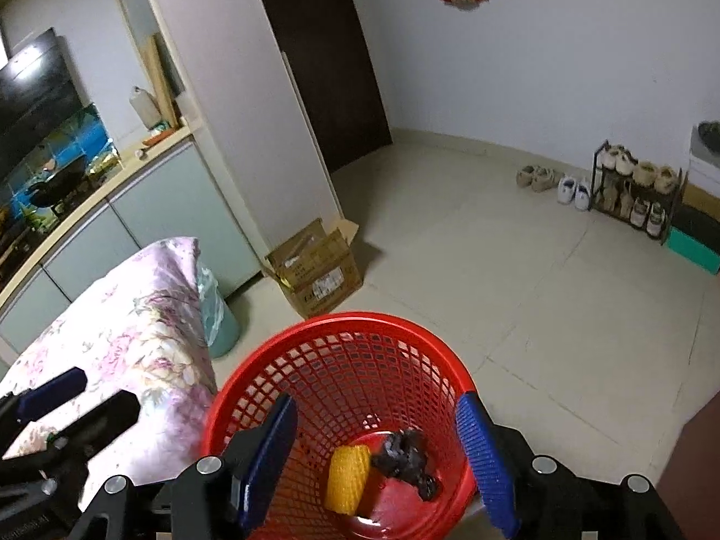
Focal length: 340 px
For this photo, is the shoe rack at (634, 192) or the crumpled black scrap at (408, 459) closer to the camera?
the crumpled black scrap
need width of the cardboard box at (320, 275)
303 mm
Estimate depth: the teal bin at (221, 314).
1160 mm
